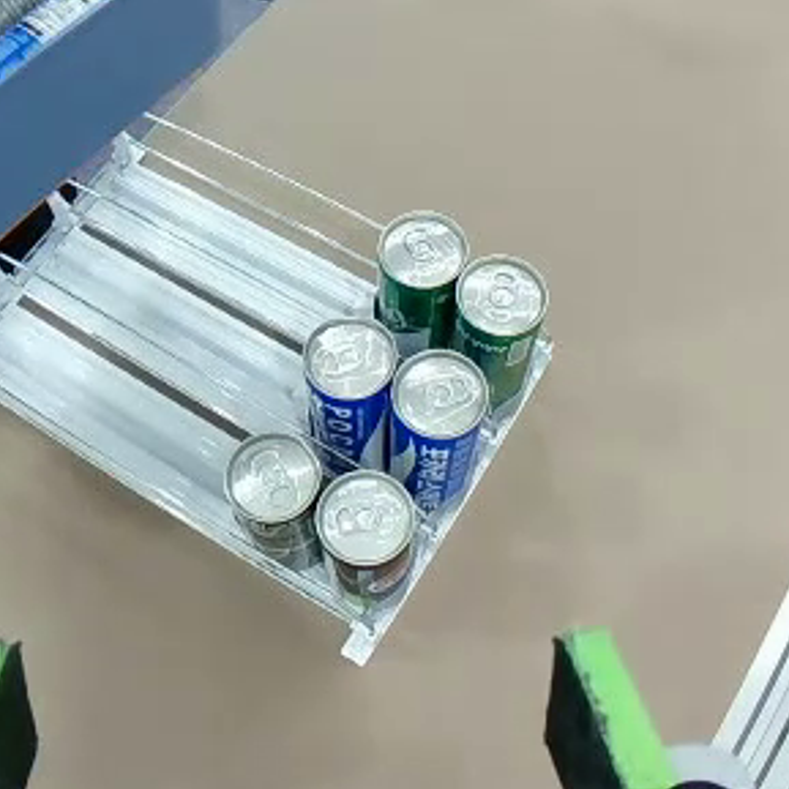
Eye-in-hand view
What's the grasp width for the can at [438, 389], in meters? 0.046 m
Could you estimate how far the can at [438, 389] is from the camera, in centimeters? 51.5 cm
